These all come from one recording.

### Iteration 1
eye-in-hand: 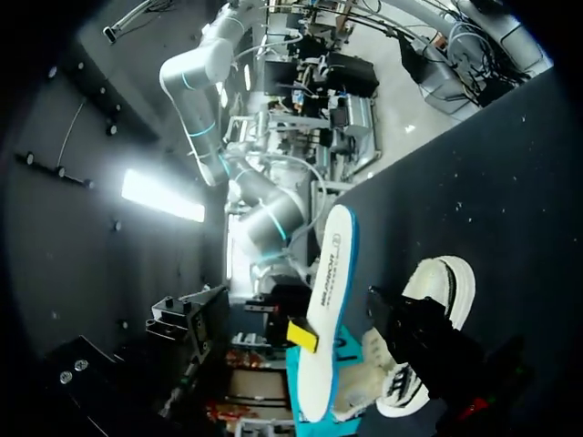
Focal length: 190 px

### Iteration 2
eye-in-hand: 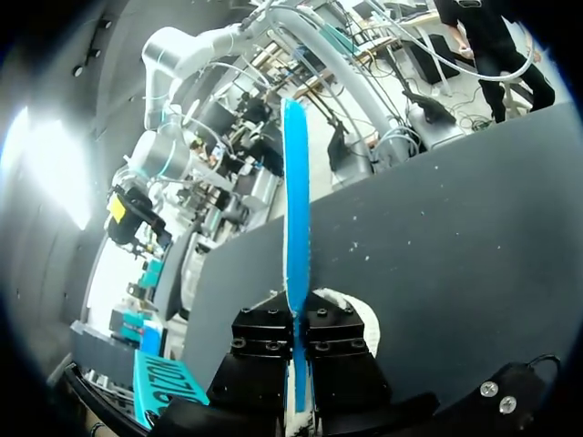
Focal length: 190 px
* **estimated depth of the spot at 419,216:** 7 inches
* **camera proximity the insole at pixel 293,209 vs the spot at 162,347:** The insole at pixel 293,209
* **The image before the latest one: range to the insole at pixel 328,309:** 6 inches
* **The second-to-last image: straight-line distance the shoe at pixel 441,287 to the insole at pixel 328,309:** 6 inches
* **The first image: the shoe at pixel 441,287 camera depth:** 7 inches
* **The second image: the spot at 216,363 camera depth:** 11 inches
